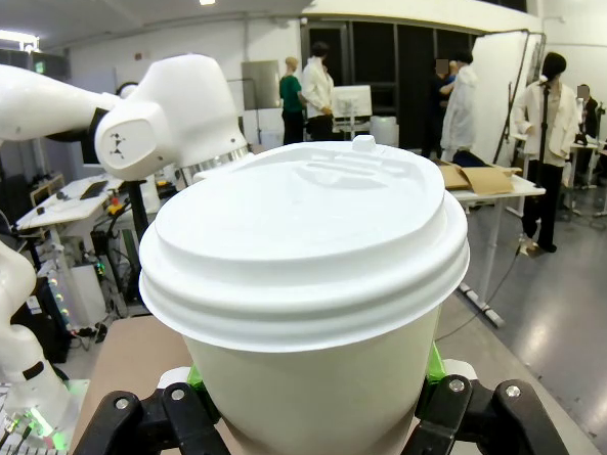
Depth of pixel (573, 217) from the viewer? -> 3.5 m.
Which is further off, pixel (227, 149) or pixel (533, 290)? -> Pixel (533, 290).
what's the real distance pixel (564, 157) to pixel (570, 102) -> 0.5 m.
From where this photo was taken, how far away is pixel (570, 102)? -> 2.3 m.
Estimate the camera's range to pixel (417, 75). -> 6.4 m.
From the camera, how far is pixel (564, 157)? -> 2.5 m.
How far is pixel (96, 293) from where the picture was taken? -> 2.1 m.
